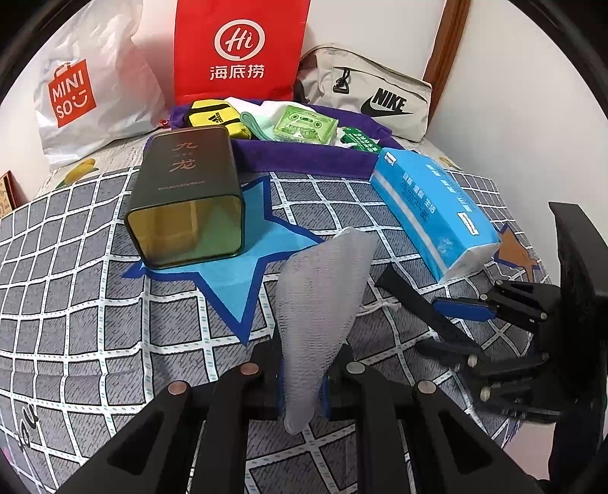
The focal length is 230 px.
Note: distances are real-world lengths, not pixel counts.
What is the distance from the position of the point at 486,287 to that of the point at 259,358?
0.260 meters

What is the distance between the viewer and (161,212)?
0.393 ft

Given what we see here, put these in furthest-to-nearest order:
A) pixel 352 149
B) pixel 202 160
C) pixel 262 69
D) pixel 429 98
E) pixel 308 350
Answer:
pixel 429 98 → pixel 262 69 → pixel 352 149 → pixel 202 160 → pixel 308 350

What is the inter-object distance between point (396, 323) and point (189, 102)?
46.3 centimetres

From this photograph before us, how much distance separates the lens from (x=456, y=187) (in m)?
0.210

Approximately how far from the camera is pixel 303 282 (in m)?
0.091

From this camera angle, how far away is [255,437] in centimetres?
10.3

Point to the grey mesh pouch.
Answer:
(323, 300)

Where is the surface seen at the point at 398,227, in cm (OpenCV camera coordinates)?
(10.8, -4.0, 23.9)

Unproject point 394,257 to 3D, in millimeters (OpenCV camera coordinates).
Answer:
(89, -6, 209)

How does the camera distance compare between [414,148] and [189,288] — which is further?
[414,148]

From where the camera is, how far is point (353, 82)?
35.4cm

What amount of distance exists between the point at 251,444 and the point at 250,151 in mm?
252

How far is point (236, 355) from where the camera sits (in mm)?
130

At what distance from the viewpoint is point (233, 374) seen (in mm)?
74

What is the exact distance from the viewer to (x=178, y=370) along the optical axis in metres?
0.116

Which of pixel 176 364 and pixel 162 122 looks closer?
pixel 176 364

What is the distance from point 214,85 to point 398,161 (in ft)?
1.116
